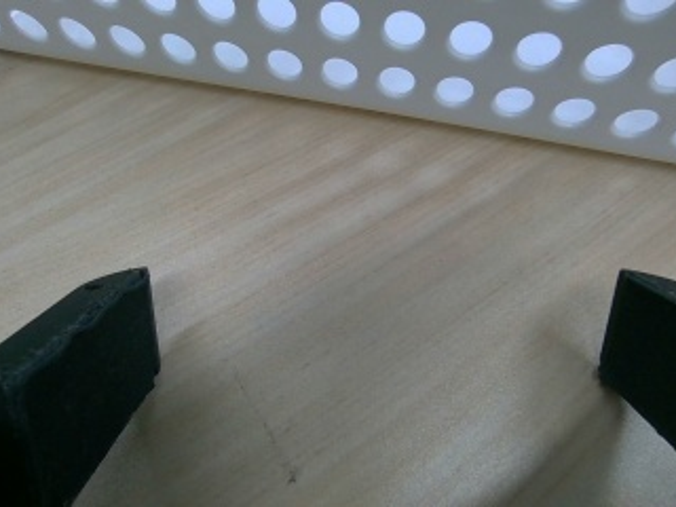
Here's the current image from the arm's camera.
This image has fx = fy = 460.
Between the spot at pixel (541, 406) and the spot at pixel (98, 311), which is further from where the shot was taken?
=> the spot at pixel (541, 406)
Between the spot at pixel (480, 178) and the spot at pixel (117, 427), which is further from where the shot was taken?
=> the spot at pixel (480, 178)
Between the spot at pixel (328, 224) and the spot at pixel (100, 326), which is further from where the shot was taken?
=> the spot at pixel (328, 224)
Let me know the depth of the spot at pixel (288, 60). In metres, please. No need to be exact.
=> 0.11m
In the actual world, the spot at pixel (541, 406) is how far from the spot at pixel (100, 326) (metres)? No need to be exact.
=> 0.08m
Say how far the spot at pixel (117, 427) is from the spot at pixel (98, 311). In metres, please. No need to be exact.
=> 0.02m
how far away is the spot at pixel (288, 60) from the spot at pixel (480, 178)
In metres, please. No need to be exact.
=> 0.06m
